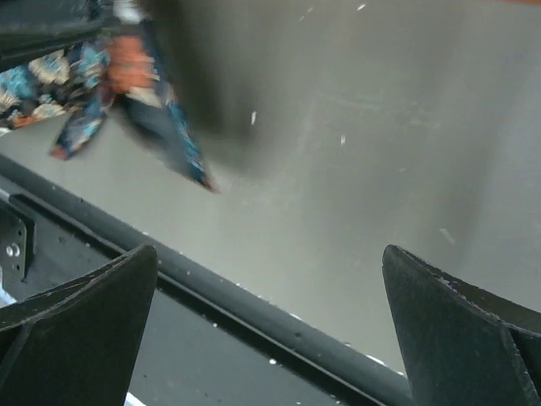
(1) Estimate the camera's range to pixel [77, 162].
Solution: 34.3 cm
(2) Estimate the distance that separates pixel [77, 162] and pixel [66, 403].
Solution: 29.8 cm
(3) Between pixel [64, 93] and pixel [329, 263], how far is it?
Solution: 23.1 cm
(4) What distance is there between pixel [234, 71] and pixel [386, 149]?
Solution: 11.1 cm
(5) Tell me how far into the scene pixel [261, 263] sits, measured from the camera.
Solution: 26.5 cm
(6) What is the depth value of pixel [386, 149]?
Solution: 21.0 cm
